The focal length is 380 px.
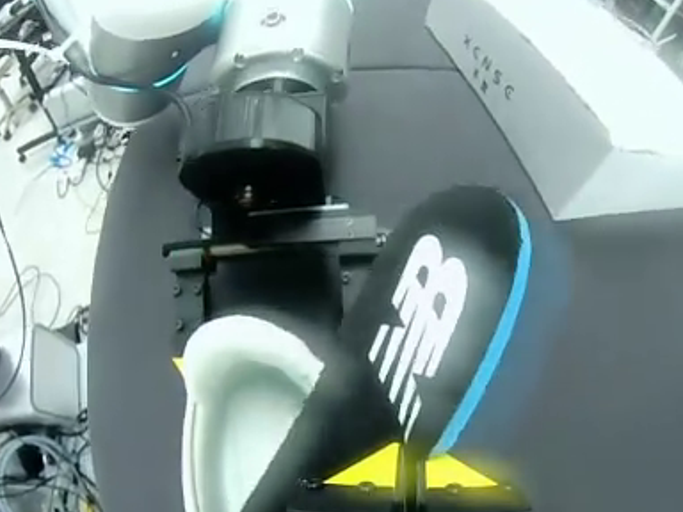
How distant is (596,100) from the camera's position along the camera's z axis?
0.239m

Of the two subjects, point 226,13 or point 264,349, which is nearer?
point 264,349

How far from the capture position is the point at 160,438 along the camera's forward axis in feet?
0.695

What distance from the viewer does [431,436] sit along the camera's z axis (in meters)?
0.094

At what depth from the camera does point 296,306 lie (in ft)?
0.844

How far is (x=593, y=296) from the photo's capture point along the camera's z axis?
10.27 inches

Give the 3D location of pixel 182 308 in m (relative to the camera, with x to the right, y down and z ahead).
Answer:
(-0.096, 0.028, 0.208)

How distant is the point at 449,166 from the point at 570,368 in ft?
0.664

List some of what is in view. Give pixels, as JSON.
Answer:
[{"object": "insole", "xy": [431, 331]}]

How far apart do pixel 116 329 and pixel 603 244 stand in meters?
0.423

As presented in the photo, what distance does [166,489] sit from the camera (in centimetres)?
19.4

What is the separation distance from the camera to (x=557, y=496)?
185mm

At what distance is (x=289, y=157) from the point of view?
15.6cm

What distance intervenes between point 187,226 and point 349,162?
147 mm

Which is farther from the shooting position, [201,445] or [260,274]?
[260,274]

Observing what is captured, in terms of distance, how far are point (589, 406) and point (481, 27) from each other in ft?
1.296

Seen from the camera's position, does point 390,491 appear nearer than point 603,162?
Yes

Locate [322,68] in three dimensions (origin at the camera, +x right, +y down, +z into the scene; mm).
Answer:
(-16, -117, 214)
